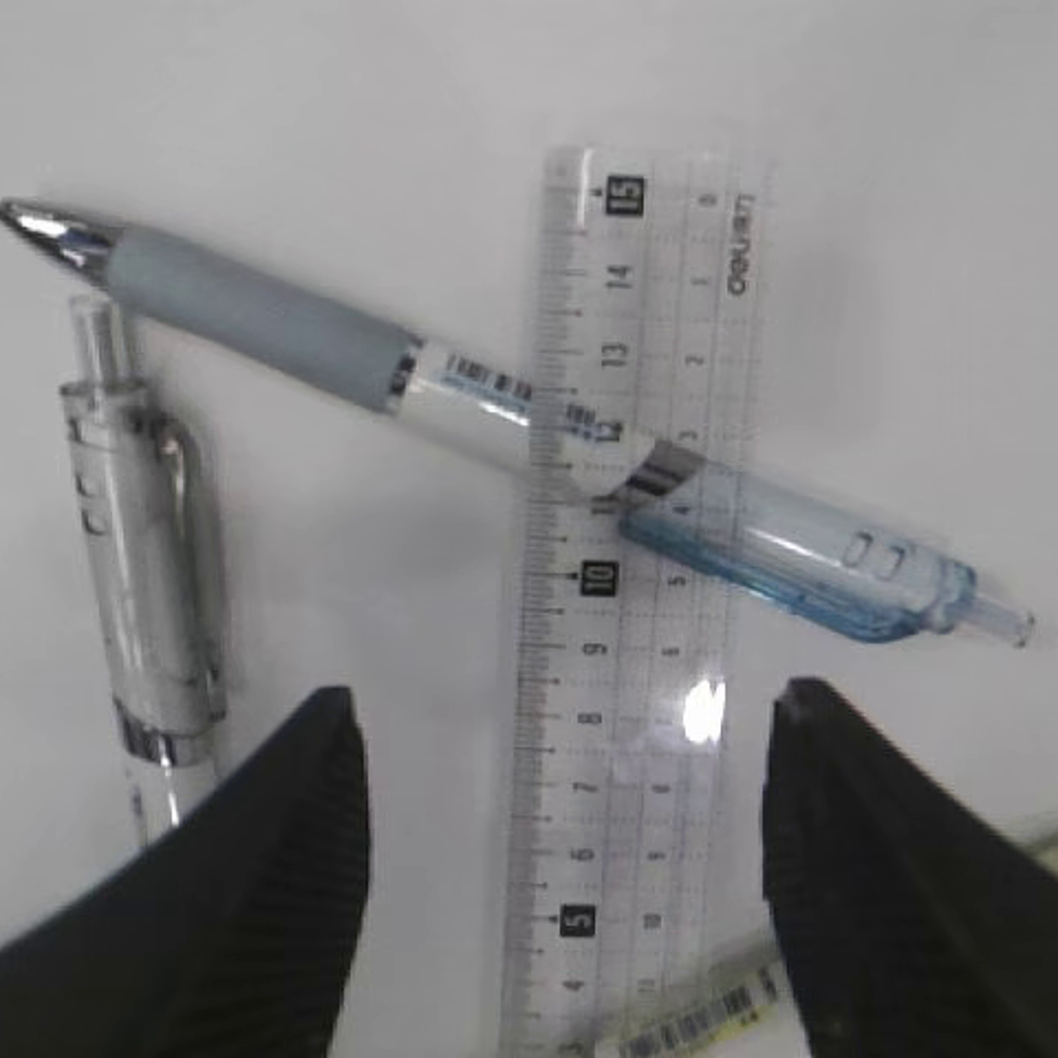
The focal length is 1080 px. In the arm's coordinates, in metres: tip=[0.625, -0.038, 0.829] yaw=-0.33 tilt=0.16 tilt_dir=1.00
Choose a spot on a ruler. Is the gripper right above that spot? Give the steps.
Ruler: pixel (635, 596)
Going straight down, the gripper lands at: (546, 597)
Gap right in the picture ~ 0.014 m
Gap up in the picture ~ 0.000 m
Picture right, in the arm's axes = (cos(yaw), sin(yaw)) = (cos(-0.33), sin(-0.33)) = (0.946, -0.324)
Picture up, in the arm's axes = (-sin(yaw), cos(yaw)) = (0.324, 0.946)
Move = gap right * picture right + gap up * picture up = 0.014 * (0.946, -0.324) + 0.000 * (0.324, 0.946) = (0.013, -0.005) m
New position = tip + move = (0.625, -0.038) + (0.013, -0.005) = (0.638, -0.043) m
Length of the move = sqrt(0.013**2 + (-0.005)**2) = 0.014 m
Lined up (within 0.02 m)? 0.014 < 0.02, so yes
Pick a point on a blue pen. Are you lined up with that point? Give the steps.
Blue pen: pixel (523, 417)
Going straight down, the gripper lands at: (546, 597)
Gap right in the picture ~ -0.003 m
Gap up in the picture ~ 0.027 m
Picture right, in the arm's axes = (cos(yaw), sin(yaw)) = (cos(-0.33), sin(-0.33)) = (0.946, -0.324)
Picture up, in the arm's axes = (-sin(yaw), cos(yaw)) = (0.324, 0.946)
Move = gap right * picture right + gap up * picture up = -0.003 * (0.946, -0.324) + 0.027 * (0.324, 0.946) = (0.006, 0.027) m
New position = tip + move = (0.625, -0.038) + (0.006, 0.027) = (0.631, -0.011) m
Length of the move = sqrt(0.006**2 + 0.027**2) = 0.028 m
Lined up (within 0.02 m)? 0.028 >= 0.02, so no
